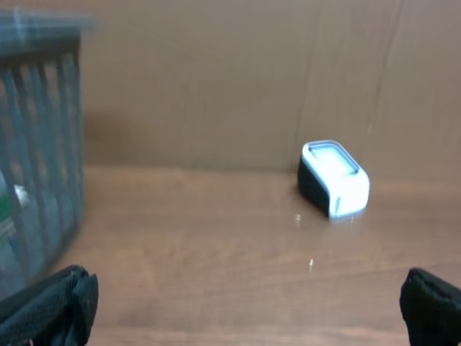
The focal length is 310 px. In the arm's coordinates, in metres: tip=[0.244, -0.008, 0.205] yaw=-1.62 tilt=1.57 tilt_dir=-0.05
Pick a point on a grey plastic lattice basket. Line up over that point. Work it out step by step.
Grey plastic lattice basket: at (8, 115)
Where the gripper would land: below the image
Offset right in the image ~ -0.181 m
Offset up in the image ~ 0.166 m
Image right, in the arm's axes = (cos(yaw), sin(yaw)) = (cos(-1.62), sin(-1.62)) = (-0.049, -0.999)
Image up, in the arm's axes = (-sin(yaw), cos(yaw)) = (0.999, -0.049)
Move = offset right * image right + offset up * image up = -0.181 * (-0.049, -0.999) + 0.166 * (0.999, -0.049) = (0.175, 0.173) m
Target = tip + move = (0.244, -0.008) + (0.175, 0.173) = (0.419, 0.165) m
Length of the move = sqrt(0.175**2 + 0.173**2) = 0.246 m
Already lined up (within 0.02 m)? 0.246 >= 0.02, so no
